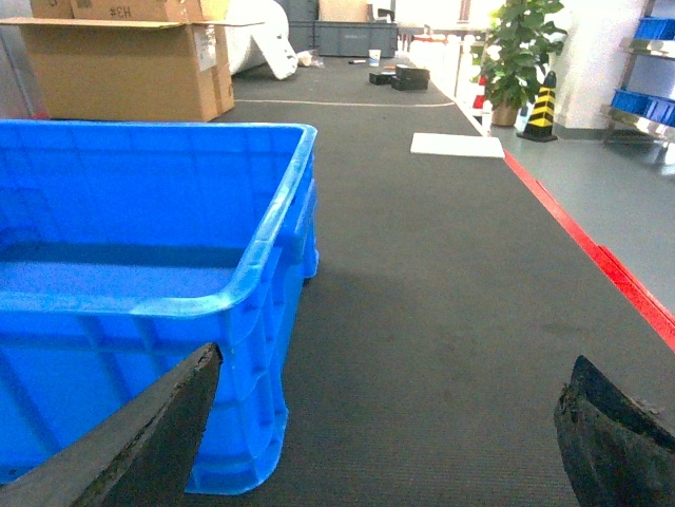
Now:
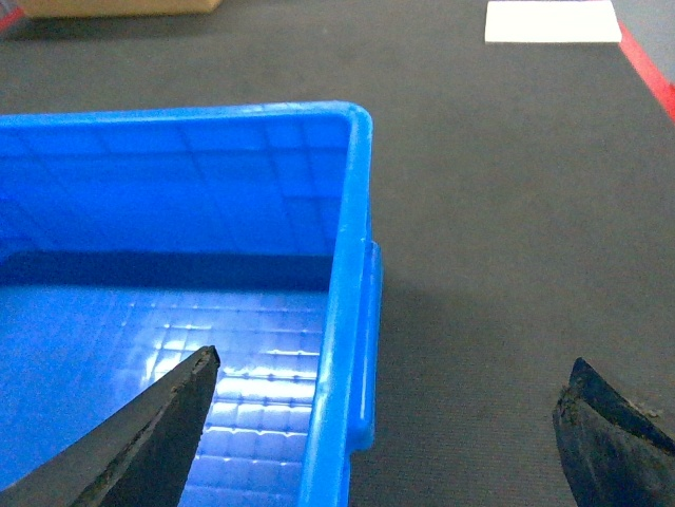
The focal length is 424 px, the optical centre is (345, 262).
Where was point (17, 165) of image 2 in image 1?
[59, 156]
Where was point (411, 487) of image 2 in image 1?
[332, 375]
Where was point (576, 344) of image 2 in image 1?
[461, 303]
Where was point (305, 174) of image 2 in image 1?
[268, 169]
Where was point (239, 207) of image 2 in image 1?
[218, 198]
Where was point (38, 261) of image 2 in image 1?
[40, 248]
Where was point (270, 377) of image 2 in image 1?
hidden
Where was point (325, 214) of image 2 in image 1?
hidden
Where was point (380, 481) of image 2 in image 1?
[307, 371]
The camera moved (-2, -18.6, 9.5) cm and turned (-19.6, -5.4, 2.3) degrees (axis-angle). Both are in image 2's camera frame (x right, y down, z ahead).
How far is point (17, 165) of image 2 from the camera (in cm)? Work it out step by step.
In image 1: (59, 156)
Lens distortion: small
With the camera's turn undone = (59, 156) rotated by (19.6, 5.4, -2.3) degrees = (69, 6)
Shift in y = 6 - 165 = -159 px
Pixels from centre = 6 - 262 = -256 px
Depth = (focal length * move down - pixels from centre * move ahead) / shift = (424 * (-18.6) - (-256) * 9.5) / (-159) = (-7886.4 - (-2432)) / (-159) = -5454.4 / (-159) = 34.3 cm
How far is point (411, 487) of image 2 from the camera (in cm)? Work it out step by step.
In image 1: (332, 375)
Lens distortion: small
With the camera's turn undone = (332, 375) rotated by (19.6, 5.4, -2.3) degrees = (374, 227)
Shift in y = 227 - 487 = -260 px
Pixels from centre = 227 - 262 = -35 px
Depth = (focal length * move down - pixels from centre * move ahead) / shift = (424 * (-18.6) - (-35) * 9.5) / (-260) = (-7886.4 - (-332.5)) / (-260) = -7553.9 / (-260) = 29.1 cm
